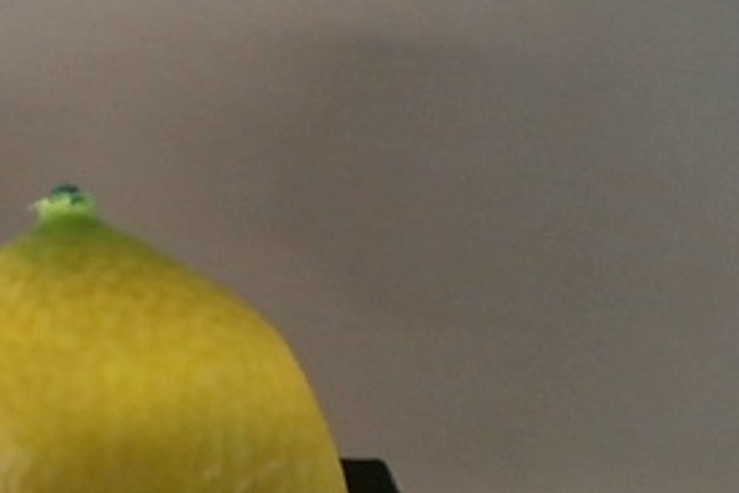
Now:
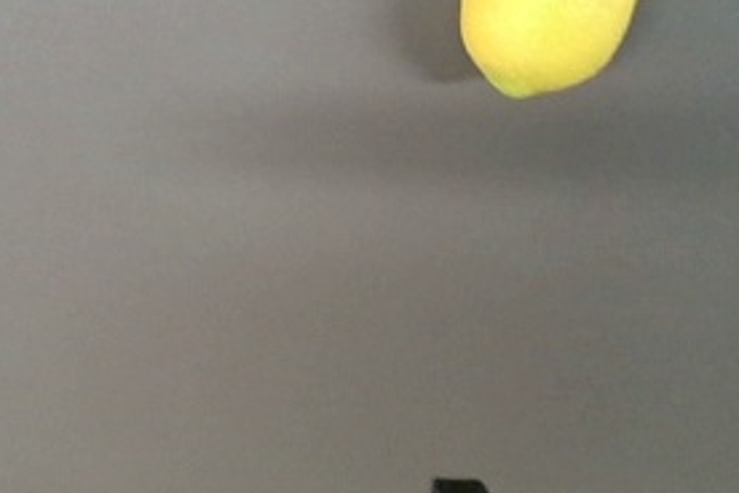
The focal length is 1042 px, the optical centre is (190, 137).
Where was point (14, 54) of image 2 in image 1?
out of view
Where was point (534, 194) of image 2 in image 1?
out of view
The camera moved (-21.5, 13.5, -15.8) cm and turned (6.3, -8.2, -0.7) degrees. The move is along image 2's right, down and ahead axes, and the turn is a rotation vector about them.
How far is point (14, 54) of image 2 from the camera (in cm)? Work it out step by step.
Match in image 1: out of view, so can't triangulate
Depth by eye ≈ 45.5 cm
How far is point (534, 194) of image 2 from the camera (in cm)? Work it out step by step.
Match in image 1: out of view, so can't triangulate
Depth by eye ≈ 45.8 cm
